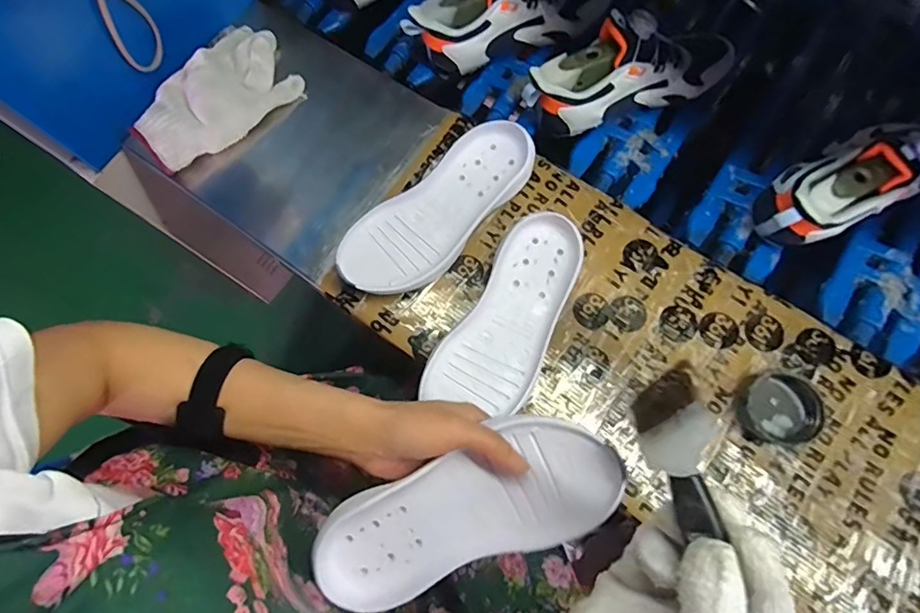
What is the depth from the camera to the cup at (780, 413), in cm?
42.8
